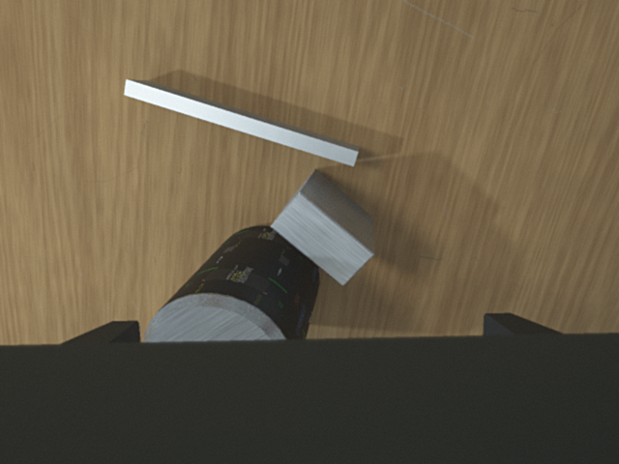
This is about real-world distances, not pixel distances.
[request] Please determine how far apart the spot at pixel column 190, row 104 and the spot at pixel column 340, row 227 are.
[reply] 114mm
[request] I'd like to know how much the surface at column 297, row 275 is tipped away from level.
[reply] 90°
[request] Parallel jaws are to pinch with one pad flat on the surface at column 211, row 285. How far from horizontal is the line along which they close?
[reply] 0°
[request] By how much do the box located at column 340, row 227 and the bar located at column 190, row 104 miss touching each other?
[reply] 12mm
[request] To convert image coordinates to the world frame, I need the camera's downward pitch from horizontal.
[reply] 70°
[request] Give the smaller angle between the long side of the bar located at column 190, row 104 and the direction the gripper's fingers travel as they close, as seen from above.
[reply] 17°
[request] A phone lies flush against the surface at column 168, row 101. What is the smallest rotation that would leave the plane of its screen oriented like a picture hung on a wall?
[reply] 90°
